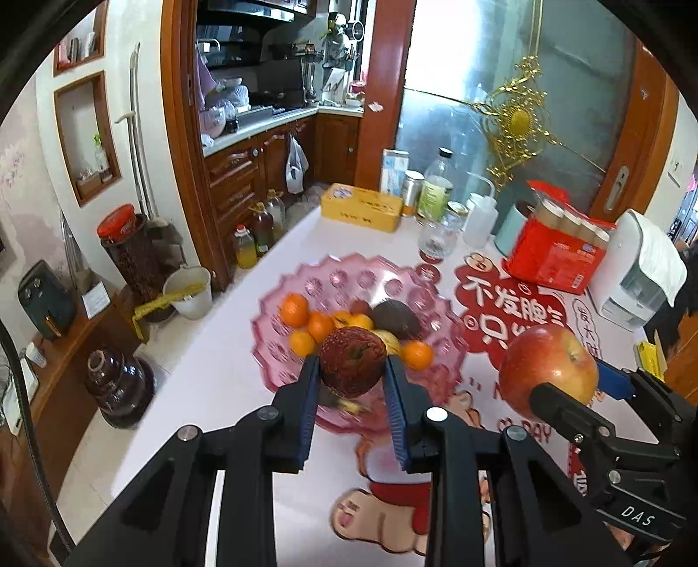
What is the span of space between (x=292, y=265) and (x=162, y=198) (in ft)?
3.324

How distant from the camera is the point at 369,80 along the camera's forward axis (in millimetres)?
500

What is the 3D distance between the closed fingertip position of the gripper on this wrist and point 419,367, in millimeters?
220

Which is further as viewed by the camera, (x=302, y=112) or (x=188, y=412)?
(x=302, y=112)

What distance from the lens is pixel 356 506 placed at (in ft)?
0.781

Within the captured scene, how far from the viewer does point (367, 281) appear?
42.5 cm

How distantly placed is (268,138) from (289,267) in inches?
51.74

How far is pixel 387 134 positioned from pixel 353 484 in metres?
0.722

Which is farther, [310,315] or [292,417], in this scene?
[310,315]

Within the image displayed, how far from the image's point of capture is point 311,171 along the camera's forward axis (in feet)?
6.749

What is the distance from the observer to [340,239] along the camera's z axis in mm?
563

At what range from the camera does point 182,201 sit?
973 mm

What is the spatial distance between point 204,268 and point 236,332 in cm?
106.6

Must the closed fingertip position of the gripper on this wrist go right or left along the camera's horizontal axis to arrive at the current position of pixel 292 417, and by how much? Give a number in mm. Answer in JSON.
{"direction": "left", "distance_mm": 18}

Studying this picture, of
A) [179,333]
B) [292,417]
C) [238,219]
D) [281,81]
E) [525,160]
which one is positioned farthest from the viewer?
[281,81]

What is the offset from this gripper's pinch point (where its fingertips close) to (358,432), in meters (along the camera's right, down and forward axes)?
(0.012, 0.100, 0.112)

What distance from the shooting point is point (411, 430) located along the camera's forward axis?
74 mm

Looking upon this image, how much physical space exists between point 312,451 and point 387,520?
12.7cm

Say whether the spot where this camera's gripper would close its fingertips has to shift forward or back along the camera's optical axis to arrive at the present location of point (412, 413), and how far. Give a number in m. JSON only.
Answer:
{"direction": "back", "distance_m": 0.050}

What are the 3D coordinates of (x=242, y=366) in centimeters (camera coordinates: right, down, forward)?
(-14.8, 9.9, 34.9)

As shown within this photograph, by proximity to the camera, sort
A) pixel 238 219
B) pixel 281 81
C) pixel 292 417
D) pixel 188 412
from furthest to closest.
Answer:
pixel 281 81 → pixel 238 219 → pixel 188 412 → pixel 292 417

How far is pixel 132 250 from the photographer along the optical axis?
87.3cm

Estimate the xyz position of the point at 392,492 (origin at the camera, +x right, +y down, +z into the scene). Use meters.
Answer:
(0.054, 0.232, 0.252)

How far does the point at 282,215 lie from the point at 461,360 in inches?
61.86

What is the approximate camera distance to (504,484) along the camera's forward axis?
0.051 meters

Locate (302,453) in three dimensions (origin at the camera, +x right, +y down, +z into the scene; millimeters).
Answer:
(-13, 48, 71)

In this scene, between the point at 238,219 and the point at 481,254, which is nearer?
the point at 481,254
